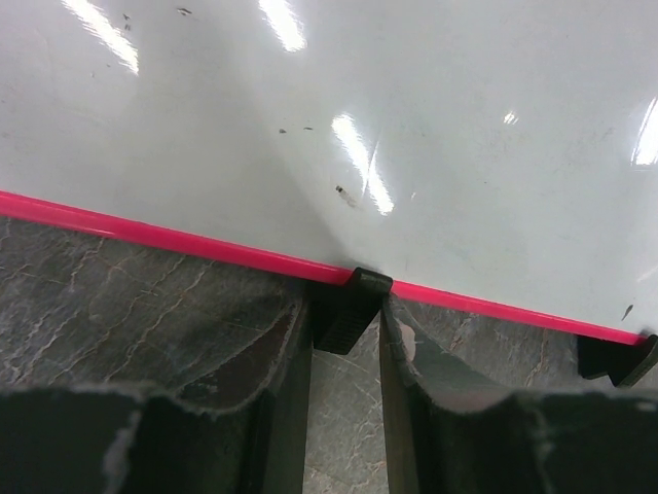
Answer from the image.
Find the distance between the black foot clip at pixel x=618, y=360 and the camera. (in meters) A rough figure will do. Number only.
0.21
To get my fingers lined up with the black foot clip at pixel x=618, y=360, which way and how far do I move sideways (meters)? A rough figure will do. Number only. Count right as positive.
0.13
